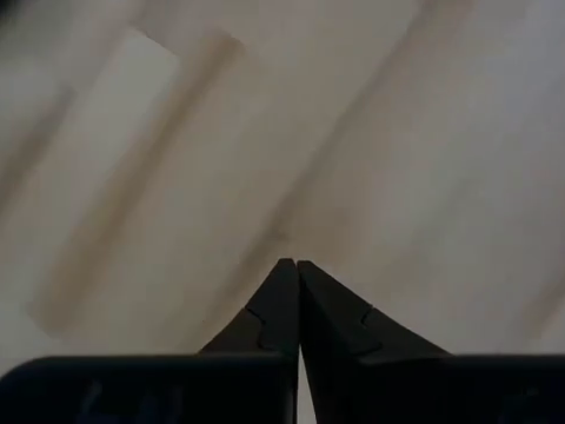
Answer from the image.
the spot at pixel 469,138 distance to camera (m): 0.200
camera-to-spot at pixel 482,292 distance (m): 0.197
the spot at pixel 164,302 camera range (m): 0.212
